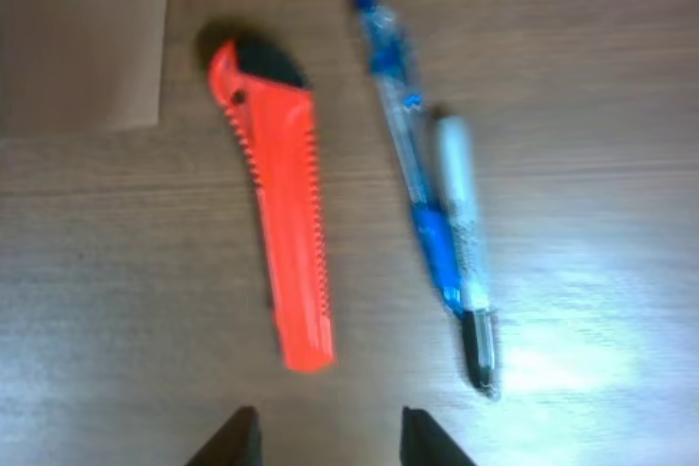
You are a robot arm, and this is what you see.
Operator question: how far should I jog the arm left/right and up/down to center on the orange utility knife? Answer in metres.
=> 0.029 m to the left; 0.057 m up
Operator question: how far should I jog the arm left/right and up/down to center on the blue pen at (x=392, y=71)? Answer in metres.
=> 0.023 m to the right; 0.062 m up
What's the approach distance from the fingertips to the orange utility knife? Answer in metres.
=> 0.117 m
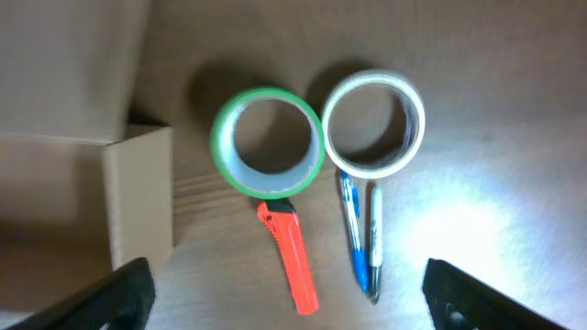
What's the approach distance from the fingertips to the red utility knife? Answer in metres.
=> 0.172 m
